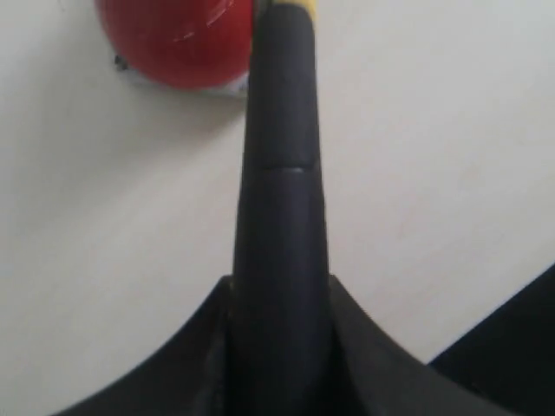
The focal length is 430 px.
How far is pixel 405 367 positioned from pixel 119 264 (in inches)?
9.30

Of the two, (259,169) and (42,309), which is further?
(42,309)

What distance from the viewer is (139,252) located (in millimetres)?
272

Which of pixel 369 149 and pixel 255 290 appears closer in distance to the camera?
pixel 255 290

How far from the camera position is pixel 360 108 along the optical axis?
267mm

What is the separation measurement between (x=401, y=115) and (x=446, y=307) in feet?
0.42

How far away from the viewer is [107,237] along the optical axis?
0.27 meters

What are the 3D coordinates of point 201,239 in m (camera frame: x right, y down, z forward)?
(-0.047, 0.032, 0.272)

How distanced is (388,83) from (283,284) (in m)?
0.21

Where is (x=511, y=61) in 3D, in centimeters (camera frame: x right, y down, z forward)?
(14.5, -7.8, 26.7)

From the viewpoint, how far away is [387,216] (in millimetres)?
274

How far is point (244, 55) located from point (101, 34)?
0.10m

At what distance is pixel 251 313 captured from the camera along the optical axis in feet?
0.26

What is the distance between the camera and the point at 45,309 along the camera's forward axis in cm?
27.3

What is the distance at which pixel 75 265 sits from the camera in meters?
0.27

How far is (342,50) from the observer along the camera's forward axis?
0.26 meters

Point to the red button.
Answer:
(178, 39)

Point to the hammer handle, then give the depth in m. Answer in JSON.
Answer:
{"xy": [279, 165], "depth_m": 0.092}
